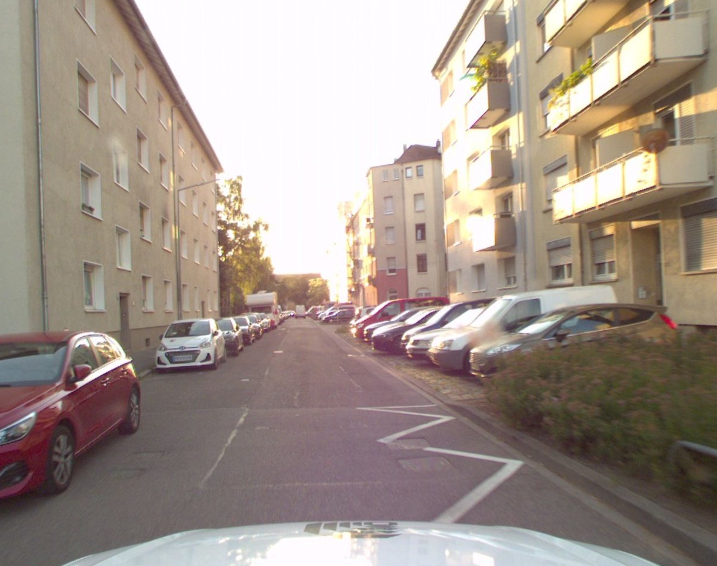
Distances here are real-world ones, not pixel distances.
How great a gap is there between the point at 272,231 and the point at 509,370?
2342 inches

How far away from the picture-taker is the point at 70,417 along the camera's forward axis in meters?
5.38

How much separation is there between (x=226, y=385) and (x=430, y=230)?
175 feet

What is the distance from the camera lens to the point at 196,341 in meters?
16.0

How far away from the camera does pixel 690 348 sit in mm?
7799

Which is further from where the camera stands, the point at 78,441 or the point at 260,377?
the point at 260,377

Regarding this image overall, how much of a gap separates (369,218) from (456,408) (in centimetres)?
6280

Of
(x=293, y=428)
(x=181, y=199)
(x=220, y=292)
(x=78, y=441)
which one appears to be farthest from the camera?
(x=220, y=292)

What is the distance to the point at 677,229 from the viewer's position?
1435 centimetres

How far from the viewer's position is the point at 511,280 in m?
26.5

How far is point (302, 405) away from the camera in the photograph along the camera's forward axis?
9.74 metres

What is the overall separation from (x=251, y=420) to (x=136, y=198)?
58.6ft

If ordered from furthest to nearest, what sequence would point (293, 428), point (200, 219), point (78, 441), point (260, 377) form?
point (200, 219) > point (260, 377) > point (293, 428) > point (78, 441)

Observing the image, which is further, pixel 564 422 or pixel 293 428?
pixel 293 428

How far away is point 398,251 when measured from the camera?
2580 inches

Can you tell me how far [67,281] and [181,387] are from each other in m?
6.23

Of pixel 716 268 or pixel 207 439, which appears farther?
pixel 716 268

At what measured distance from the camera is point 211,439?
280 inches

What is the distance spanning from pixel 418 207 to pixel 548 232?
44.1 metres

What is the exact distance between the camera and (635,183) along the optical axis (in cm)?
1404

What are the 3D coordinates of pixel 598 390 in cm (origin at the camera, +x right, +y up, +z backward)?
(235, -105, -568)

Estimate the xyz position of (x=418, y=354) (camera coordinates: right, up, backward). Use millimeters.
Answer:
(1535, -1863, -14976)

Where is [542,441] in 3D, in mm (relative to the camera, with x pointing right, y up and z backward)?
(2039, -1749, -6373)
